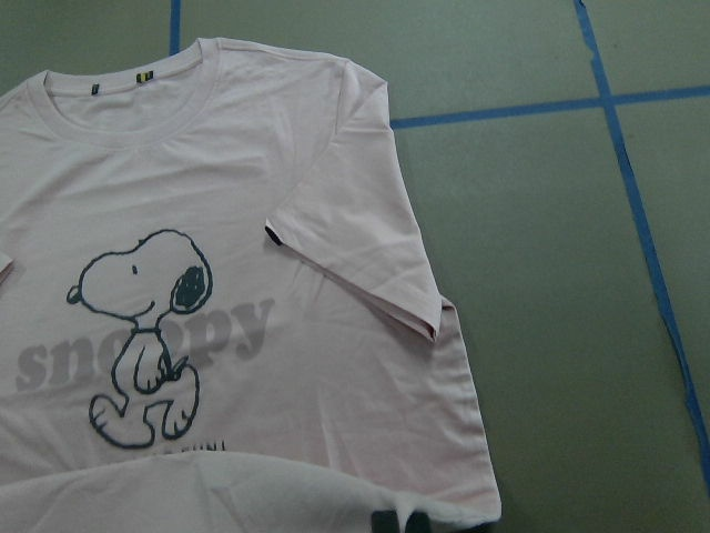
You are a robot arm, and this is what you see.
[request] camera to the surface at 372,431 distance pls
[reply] 14.8 inches.
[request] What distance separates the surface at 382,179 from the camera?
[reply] 17.5 inches.
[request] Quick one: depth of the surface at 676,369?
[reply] 14.8 inches.
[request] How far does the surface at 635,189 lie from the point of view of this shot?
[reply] 16.7 inches.
